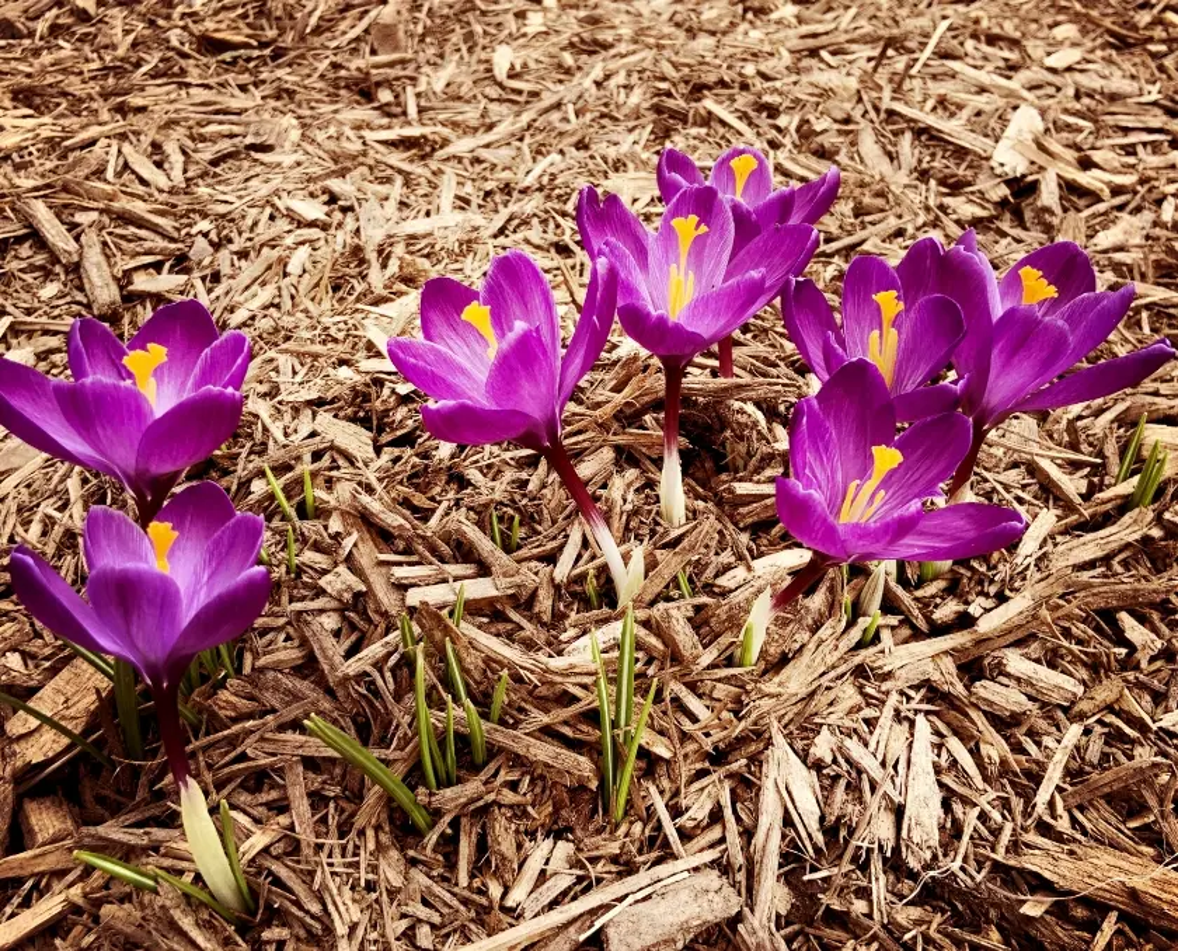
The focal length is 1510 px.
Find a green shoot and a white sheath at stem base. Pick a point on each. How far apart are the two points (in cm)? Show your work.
Green shoot: at (605, 727), depth ~ 33.7 cm
White sheath at stem base: at (208, 846), depth ~ 31.8 cm
Difference across the image ~ 8.7 cm
Depth difference = 33.7 - 31.8 = 1.9 cm
Total distance = sqrt(difference across the image**2 + depth difference**2) = sqrt(8.7**2 + 1.9**2) = 8.9 cm
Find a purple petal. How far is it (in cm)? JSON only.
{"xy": [589, 328], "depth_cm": 33.8}
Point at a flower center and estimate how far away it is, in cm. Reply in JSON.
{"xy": [680, 272], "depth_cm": 37.7}
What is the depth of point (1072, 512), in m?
0.43
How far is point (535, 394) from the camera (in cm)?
33.9
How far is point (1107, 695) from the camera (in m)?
0.38
